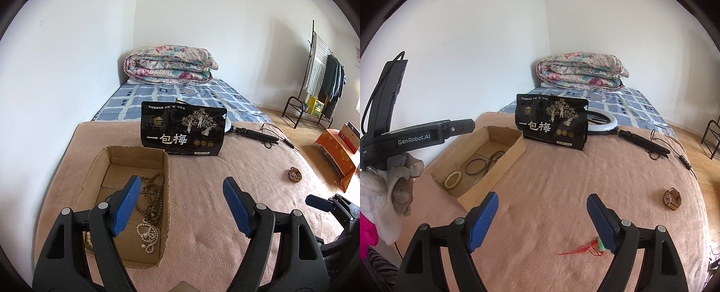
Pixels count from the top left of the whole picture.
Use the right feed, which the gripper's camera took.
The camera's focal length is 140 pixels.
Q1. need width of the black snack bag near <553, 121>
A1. Around 147 mm, I'd say.

